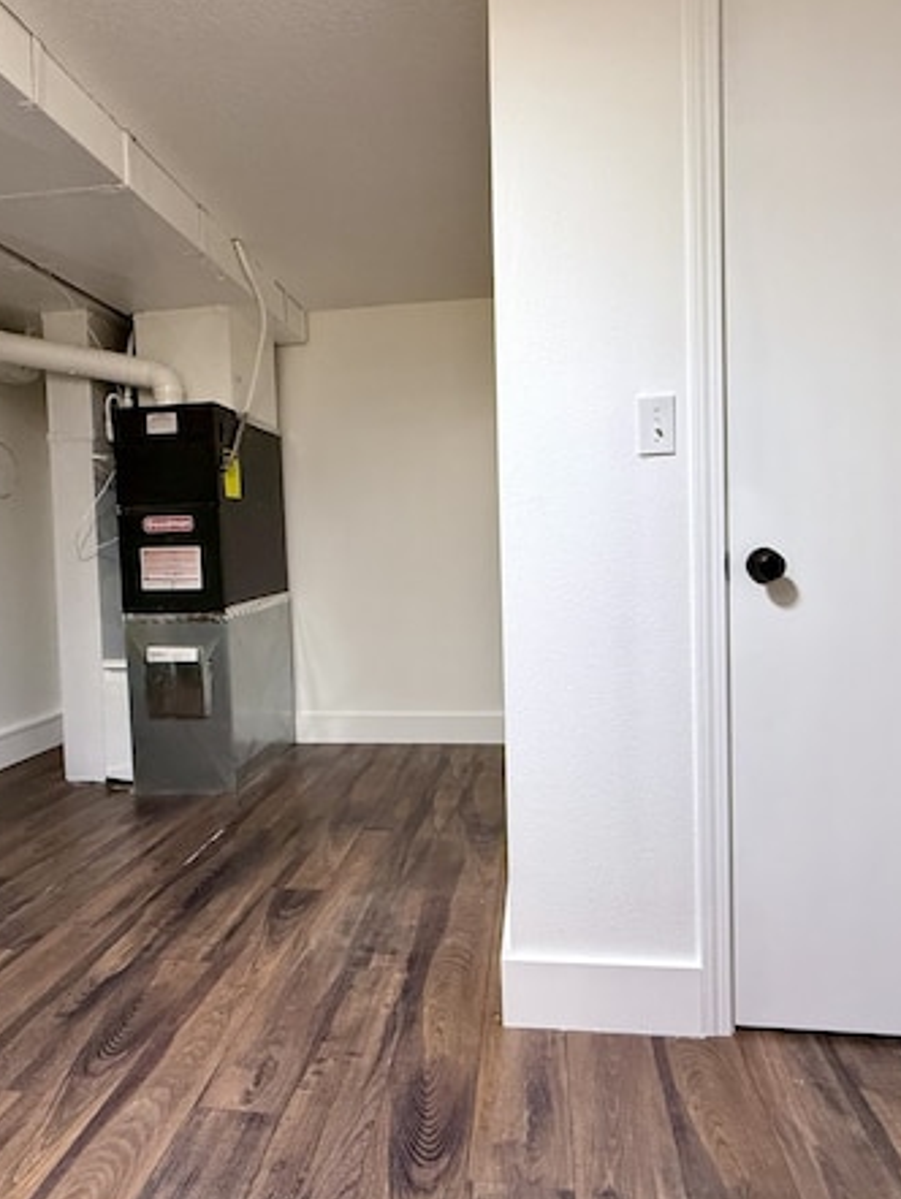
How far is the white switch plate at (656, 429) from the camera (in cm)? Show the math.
Opposite edges: (656, 394), (656, 457)
True span: about 11.9 cm
Span in the image = 457 - 394 = 63 px
Focal length: about 710 px
Distance from the camera = focal length * true span / span in the image = 710 * 11.9 / 63 = 134.1 cm
